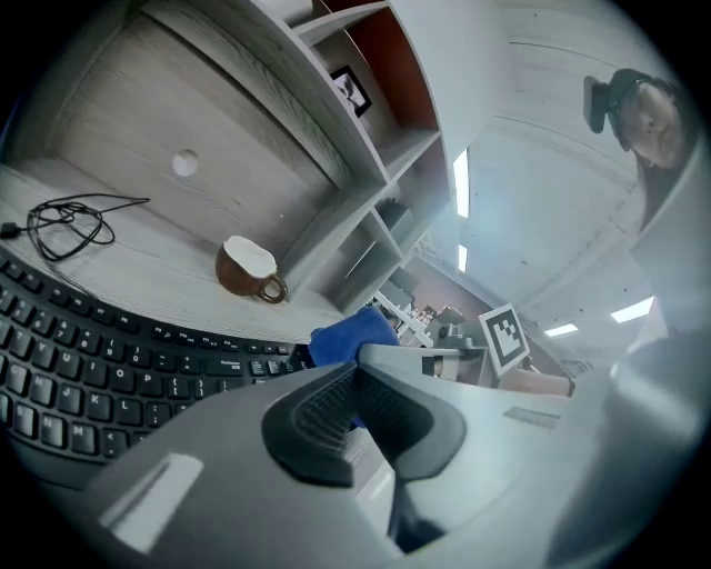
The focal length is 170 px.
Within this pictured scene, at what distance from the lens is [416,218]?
0.553m

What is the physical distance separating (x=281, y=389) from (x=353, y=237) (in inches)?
20.29

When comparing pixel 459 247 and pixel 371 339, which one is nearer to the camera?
pixel 371 339

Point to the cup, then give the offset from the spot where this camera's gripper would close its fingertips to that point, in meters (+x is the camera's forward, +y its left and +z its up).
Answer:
(247, 269), offset (0.111, 0.164, 0.074)

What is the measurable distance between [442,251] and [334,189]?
507.6 centimetres

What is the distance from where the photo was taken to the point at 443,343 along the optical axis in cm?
18.9

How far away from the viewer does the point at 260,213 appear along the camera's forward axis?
1.085 feet

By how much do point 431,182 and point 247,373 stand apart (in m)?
0.668

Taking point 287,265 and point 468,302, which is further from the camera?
point 468,302

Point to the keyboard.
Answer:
(88, 367)

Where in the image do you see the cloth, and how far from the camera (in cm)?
(352, 332), 18.1 cm

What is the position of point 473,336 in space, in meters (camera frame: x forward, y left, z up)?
(0.155, -0.130, -0.058)

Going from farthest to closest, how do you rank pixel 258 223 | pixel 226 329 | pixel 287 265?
1. pixel 287 265
2. pixel 258 223
3. pixel 226 329

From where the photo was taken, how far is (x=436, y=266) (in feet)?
17.428

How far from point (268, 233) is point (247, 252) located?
0.475ft

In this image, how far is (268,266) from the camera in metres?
0.262

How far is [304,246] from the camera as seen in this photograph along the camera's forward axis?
39.1cm

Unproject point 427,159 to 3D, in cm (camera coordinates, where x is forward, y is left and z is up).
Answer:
(41.6, -22.2, 37.6)

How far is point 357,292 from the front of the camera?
586mm

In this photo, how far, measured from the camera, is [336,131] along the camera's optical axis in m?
0.254
